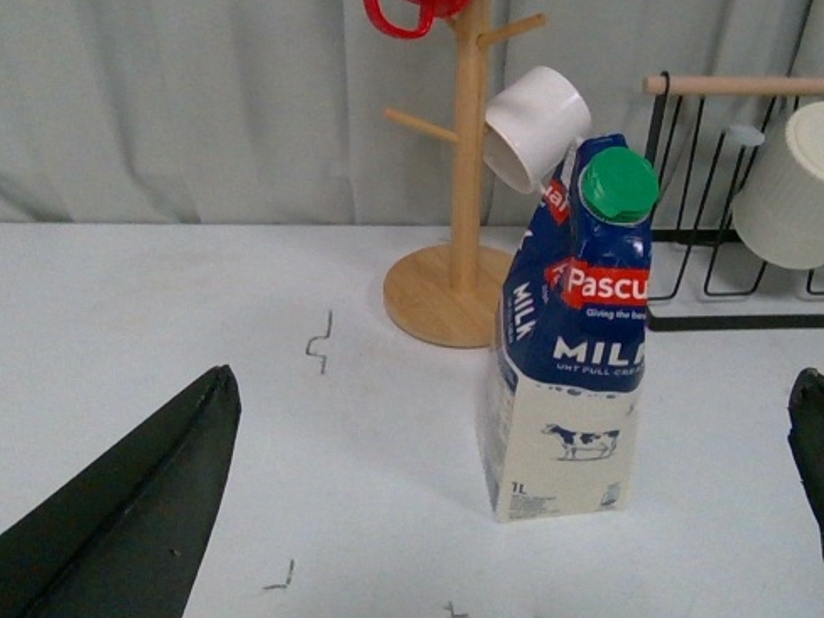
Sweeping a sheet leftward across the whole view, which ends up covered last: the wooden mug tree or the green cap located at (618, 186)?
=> the wooden mug tree
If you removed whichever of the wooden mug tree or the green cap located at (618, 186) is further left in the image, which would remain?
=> the green cap
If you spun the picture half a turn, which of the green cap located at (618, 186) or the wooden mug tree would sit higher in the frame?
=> the wooden mug tree
